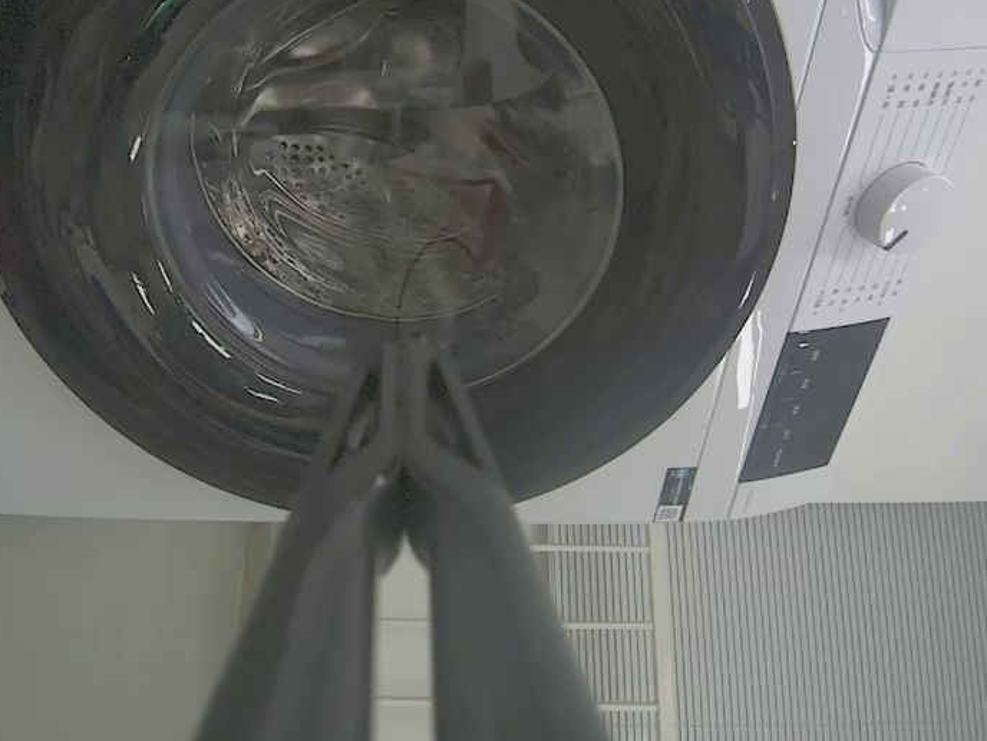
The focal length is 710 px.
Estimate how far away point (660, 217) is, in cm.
44.1
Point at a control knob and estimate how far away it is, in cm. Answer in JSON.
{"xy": [895, 207], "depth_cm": 44.6}
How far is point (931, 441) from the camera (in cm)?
61.9
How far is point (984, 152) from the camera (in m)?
0.462
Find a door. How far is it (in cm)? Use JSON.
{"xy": [65, 244], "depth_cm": 44.0}
